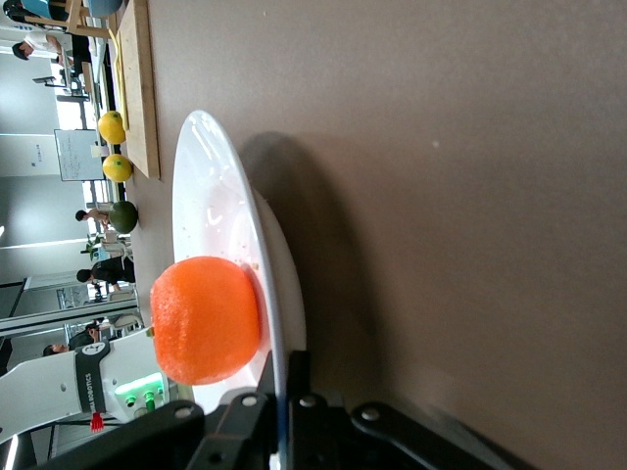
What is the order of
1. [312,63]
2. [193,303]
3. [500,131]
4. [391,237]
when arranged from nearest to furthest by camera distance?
[500,131] < [391,237] < [312,63] < [193,303]

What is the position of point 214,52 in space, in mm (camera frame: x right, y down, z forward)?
(-73, -132, 269)

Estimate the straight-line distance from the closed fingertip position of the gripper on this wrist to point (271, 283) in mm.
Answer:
54

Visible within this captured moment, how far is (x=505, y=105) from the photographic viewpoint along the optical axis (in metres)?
0.086

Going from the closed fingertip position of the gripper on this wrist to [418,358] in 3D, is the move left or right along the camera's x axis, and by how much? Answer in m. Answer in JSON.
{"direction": "right", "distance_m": 0.044}

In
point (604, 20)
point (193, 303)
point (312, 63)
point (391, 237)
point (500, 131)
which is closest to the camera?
point (604, 20)

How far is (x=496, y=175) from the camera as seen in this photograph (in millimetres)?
90

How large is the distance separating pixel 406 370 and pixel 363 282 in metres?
0.034

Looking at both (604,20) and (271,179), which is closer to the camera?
(604,20)

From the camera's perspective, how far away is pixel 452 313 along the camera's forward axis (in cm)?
10.7

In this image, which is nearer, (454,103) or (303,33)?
(454,103)

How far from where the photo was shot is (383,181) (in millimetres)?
126

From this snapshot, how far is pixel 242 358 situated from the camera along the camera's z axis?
19.6cm

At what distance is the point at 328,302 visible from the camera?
16.8 cm

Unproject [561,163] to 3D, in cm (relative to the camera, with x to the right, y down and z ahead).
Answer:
(5.0, -1.5, 7.7)

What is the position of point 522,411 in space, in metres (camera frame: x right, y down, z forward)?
(0.050, 0.043, 0.091)

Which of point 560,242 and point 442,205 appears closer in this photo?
point 560,242

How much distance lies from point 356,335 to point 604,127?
0.108m

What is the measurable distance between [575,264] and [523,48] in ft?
0.156

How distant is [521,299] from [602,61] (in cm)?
5.1

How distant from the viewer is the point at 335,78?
144 millimetres

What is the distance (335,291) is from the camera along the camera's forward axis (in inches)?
6.36

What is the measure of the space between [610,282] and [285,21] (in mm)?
163

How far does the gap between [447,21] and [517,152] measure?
4.0 centimetres

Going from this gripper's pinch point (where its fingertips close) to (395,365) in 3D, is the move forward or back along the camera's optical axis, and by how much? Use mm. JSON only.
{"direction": "back", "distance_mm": 32}

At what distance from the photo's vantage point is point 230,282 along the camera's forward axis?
0.200m

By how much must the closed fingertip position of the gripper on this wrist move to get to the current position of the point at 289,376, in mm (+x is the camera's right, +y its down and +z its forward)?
(1, -10, -30)
